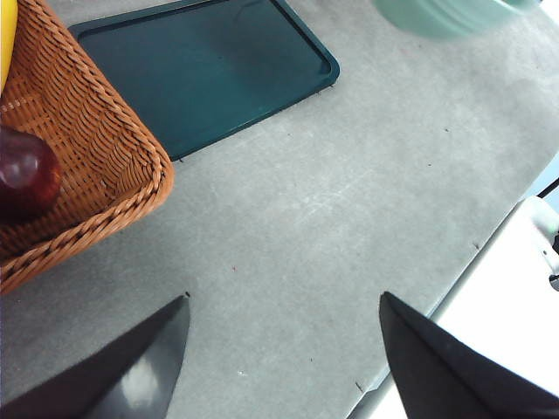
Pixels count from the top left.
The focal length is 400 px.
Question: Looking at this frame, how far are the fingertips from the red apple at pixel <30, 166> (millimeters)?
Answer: 208 mm

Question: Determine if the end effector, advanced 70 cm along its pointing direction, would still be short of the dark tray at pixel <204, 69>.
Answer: No

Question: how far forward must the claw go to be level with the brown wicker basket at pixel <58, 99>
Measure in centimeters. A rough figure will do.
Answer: 22 cm

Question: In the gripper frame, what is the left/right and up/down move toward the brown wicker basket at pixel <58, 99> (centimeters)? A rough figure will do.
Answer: Left by 18 cm; up by 4 cm

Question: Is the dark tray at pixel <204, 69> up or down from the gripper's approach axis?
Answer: Up

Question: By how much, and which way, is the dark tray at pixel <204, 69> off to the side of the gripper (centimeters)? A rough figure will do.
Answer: Left by 9 cm

